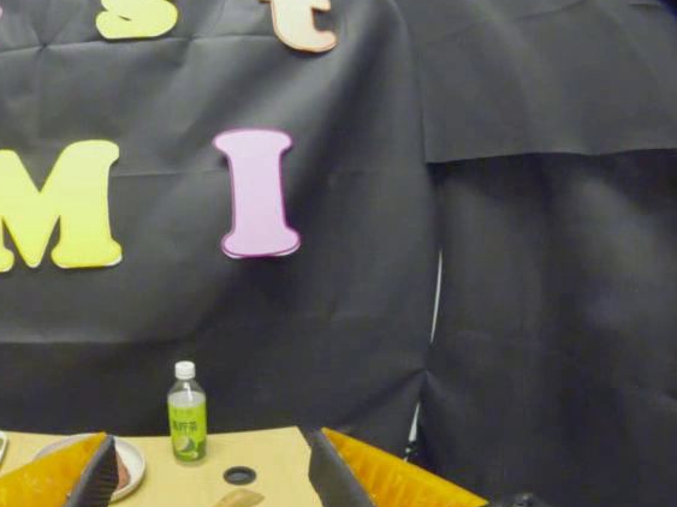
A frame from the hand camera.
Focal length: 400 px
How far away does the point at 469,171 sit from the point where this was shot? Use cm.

85 cm

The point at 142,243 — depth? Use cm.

69 cm

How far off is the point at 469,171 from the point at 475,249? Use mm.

199 mm

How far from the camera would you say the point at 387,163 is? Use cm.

92 cm

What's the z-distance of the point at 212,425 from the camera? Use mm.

746 mm

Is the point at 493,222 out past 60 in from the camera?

nope

